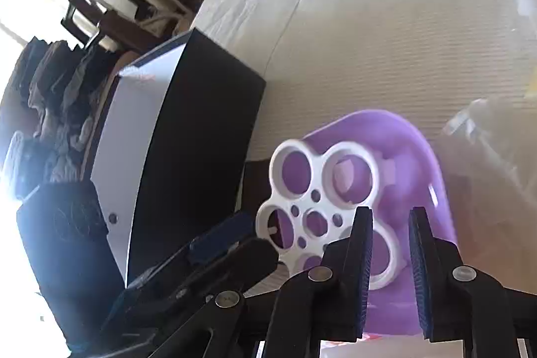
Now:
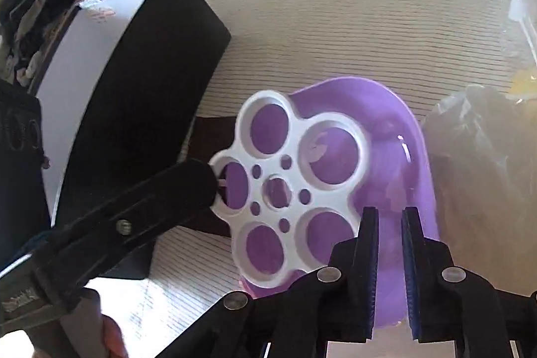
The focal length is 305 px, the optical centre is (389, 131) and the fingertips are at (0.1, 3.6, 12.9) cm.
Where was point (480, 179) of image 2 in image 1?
[494, 185]
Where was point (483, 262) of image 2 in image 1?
[513, 266]
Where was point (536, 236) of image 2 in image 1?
out of view
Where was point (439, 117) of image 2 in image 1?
[449, 138]
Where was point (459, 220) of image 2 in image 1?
[485, 228]
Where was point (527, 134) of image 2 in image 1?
[533, 140]
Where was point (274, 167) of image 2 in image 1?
[308, 203]
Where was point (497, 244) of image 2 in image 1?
[523, 248]
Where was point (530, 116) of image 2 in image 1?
out of view
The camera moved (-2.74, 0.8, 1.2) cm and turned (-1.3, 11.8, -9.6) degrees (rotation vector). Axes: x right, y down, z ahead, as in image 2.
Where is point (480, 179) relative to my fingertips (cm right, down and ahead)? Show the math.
Same point in image 1: (494, 185)
Lens distortion: small
With the camera's turn undone = (494, 185) rotated by (1.3, -11.8, 9.6) degrees = (418, 187)
Parallax in x = 418 − 480 = -62 px
Pixels from centre = 418 − 389 = 29 px
Depth = (focal length × move right − pixels from centre × move ahead) / parallax = (305 × (-2.74) − 29 × 1.2) / (-62) = (-835.7 − 34.8) / (-62) = -870.5 / (-62) = 14.0 cm
Right of the camera ≈ 4.4 cm
Down from the camera ≈ 2.3 cm
Offset = (right, down, depth) − fingertips = (4.4, 2.3, 14.0) − (0.1, 3.6, 12.9) = (4.3, -1.3, 1.1) cm
Between the fingers? maybe
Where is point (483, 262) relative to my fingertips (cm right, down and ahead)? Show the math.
Same point in image 1: (513, 266)
Lens distortion: noticeable, but triangulation still works here
With the camera's turn undone = (513, 266) rotated by (1.3, -11.8, 9.6) degrees = (422, 264)
Parallax in x = 422 − 483 = -61 px
Pixels from centre = 422 − 389 = 33 px
Depth = (focal length × move right − pixels from centre × move ahead) / parallax = (305 × (-2.74) − 33 × 1.2) / (-61) = (-835.7 − 39.6) / (-61) = -875.3 / (-61) = 14.3 cm
Right of the camera ≈ 4.9 cm
Down from the camera ≈ 6.8 cm
Offset = (right, down, depth) − fingertips = (4.9, 6.8, 14.3) − (0.1, 3.6, 12.9) = (4.8, 3.2, 1.4) cm
Between the fingers? no
